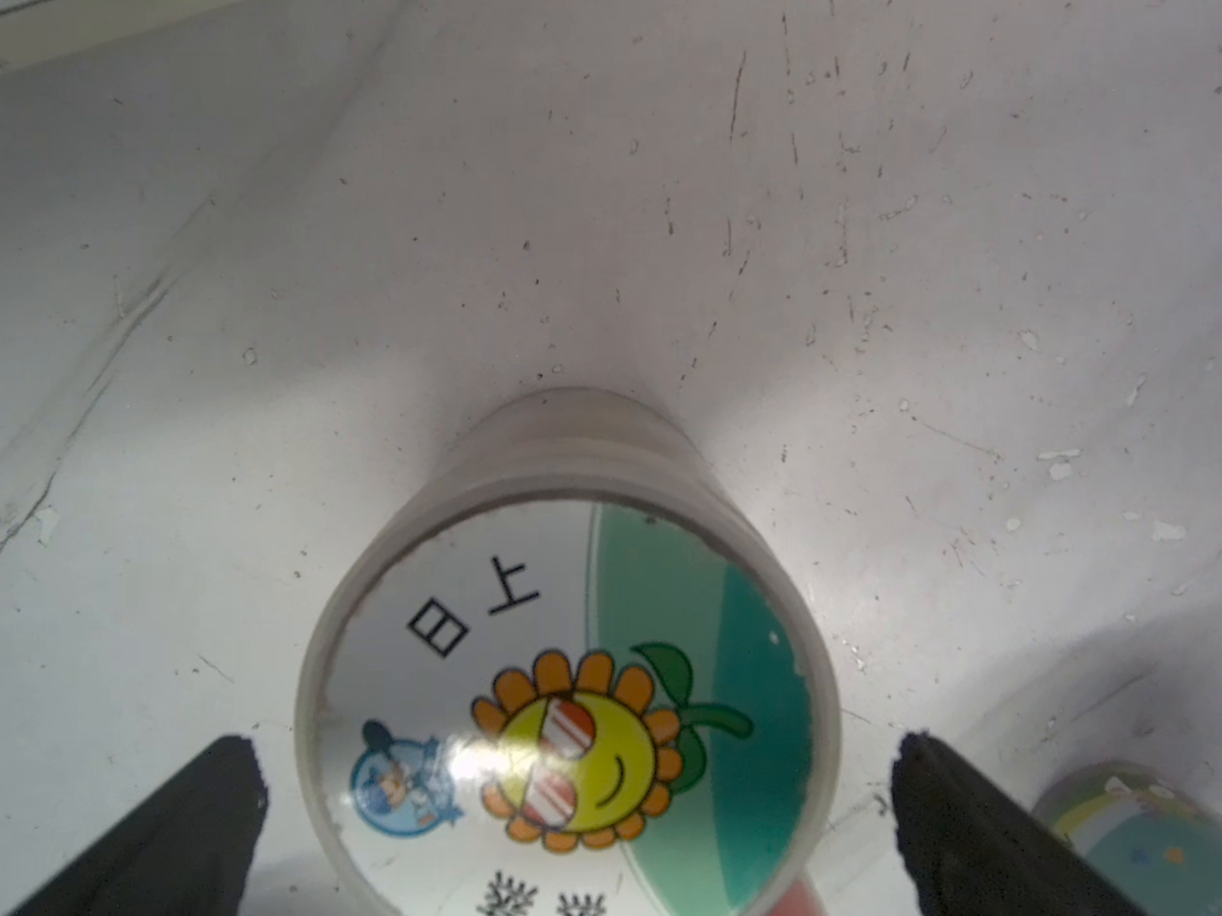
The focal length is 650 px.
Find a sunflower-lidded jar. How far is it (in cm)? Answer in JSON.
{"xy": [571, 734], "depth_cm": 9.8}
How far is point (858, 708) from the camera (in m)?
0.191
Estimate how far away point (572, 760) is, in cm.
9.8
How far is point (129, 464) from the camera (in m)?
0.181
